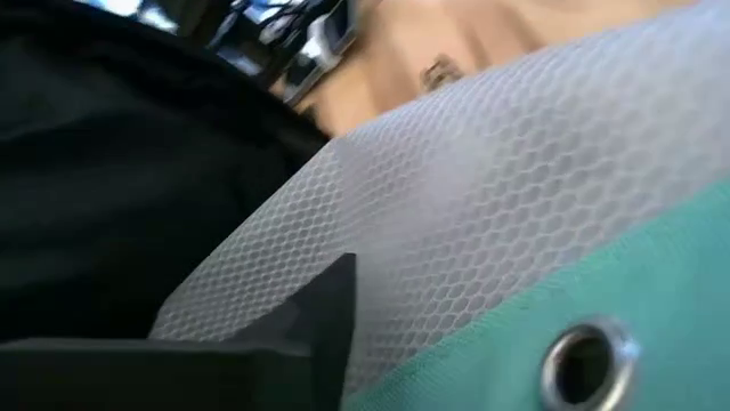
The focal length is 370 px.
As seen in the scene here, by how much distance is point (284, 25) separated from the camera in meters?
0.487

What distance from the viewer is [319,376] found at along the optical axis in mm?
61

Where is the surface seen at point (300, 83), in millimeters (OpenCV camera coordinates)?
(-88, -163, 481)

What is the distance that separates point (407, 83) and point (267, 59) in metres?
0.256

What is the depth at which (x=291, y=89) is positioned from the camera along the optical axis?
1.627ft

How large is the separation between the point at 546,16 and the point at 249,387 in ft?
0.984

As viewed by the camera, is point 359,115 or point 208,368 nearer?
point 208,368

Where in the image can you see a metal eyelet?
(584,364)

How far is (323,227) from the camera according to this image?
0.402 feet

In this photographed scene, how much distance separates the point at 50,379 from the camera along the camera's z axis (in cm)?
3.5

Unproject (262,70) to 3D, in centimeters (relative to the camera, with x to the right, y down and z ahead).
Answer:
(-14.6, -19.3, 51.1)

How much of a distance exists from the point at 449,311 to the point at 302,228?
0.059 metres

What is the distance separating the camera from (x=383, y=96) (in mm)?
367

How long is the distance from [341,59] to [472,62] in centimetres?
22.2

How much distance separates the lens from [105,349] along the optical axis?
0.113 feet

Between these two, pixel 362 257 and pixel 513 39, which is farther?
pixel 513 39

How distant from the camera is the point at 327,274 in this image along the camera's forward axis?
87mm

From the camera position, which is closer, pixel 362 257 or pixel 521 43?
pixel 362 257
